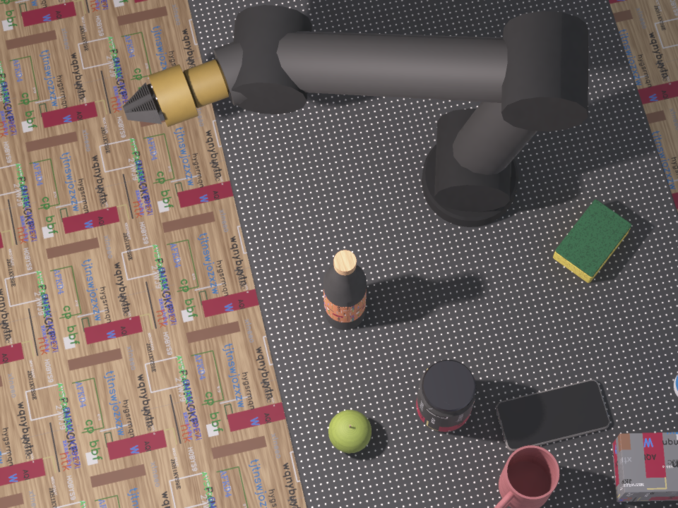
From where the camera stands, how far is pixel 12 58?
3.280 m

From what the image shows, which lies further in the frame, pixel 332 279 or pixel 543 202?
pixel 543 202

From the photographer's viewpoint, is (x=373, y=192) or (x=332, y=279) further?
(x=373, y=192)

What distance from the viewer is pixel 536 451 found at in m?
2.271

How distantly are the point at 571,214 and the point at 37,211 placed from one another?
3.840 feet

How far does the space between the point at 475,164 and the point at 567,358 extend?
0.320 metres

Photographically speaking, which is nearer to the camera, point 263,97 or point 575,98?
point 575,98

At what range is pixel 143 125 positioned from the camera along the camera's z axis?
323.4 cm

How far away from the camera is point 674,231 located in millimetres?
2453

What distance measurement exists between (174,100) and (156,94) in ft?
0.083

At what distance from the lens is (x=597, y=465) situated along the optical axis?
234.1 cm

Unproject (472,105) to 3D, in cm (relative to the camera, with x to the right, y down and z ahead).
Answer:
(20.4, -22.7, 251.9)

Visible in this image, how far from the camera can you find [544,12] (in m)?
2.064

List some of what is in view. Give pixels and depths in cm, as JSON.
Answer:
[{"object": "phone", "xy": [553, 415], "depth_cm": 235.6}, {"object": "bottle", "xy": [345, 292], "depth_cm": 225.7}]

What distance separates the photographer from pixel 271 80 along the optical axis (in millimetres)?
2248

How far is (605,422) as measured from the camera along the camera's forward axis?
235.3 centimetres

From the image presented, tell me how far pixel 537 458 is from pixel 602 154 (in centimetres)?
49.0

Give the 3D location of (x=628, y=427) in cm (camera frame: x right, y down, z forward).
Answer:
(41.3, 24.9, 235.9)
